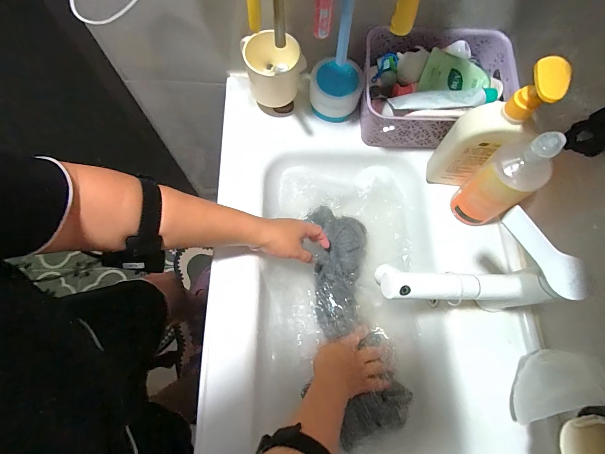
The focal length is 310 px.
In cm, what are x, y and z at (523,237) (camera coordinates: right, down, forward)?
(22.2, 1.0, 30.8)

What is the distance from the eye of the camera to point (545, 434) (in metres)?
0.404

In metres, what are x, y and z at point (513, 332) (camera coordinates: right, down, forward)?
(0.309, 0.154, 0.447)

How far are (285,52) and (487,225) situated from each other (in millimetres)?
433

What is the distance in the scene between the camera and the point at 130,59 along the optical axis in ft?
1.809

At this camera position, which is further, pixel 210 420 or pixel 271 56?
pixel 271 56

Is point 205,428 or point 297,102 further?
point 297,102

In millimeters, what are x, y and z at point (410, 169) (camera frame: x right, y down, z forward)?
(196, -105, 557)

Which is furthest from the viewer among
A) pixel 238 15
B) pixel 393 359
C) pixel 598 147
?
pixel 393 359

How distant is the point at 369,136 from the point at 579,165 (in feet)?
0.941

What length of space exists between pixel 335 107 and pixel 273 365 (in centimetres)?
44.2

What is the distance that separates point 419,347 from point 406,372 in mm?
47

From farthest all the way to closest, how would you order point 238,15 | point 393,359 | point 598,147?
point 393,359, point 238,15, point 598,147

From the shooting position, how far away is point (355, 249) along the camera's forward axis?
0.556m

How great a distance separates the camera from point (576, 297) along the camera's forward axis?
29.5 cm

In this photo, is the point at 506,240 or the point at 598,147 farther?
the point at 506,240

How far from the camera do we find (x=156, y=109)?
692 millimetres

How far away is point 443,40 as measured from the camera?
0.500 meters

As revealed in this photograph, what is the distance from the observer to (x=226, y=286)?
45.4 centimetres

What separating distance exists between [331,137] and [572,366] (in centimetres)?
46.7

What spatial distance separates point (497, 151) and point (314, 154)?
284 mm

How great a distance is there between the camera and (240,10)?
17.86 inches

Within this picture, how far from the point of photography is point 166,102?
670mm
